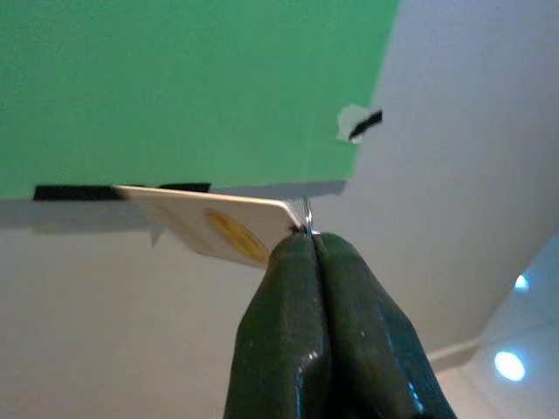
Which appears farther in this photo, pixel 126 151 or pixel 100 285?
pixel 100 285

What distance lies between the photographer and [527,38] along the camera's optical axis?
48.3 cm

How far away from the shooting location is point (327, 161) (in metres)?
0.461

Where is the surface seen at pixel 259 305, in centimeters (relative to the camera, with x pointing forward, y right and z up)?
(6.9, -0.5, -1.8)

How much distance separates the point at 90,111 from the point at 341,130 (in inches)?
10.87

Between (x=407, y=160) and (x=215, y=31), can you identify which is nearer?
(x=215, y=31)

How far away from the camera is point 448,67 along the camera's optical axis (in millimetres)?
456

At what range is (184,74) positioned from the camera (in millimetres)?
330

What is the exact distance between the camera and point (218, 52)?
1.083ft

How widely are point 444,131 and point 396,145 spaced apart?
0.282 ft

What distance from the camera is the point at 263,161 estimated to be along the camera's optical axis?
42.1 centimetres

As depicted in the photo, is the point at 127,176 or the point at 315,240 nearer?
the point at 315,240

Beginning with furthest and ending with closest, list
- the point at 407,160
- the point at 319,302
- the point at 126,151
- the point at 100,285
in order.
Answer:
the point at 407,160 → the point at 100,285 → the point at 126,151 → the point at 319,302

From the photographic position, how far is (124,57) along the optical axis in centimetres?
30.3

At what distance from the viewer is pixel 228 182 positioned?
1.371ft

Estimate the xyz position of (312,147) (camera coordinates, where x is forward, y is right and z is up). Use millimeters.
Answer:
(436, 35, 77)

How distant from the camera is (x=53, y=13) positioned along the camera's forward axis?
0.269m

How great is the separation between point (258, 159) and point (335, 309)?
36.1 cm

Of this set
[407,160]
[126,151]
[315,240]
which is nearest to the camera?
[315,240]

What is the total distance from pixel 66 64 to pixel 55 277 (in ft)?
0.807

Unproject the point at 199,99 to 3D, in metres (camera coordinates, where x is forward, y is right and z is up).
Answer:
(0.349, -0.083, 0.109)

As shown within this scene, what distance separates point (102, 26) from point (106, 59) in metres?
0.026

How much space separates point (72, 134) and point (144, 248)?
0.523 feet
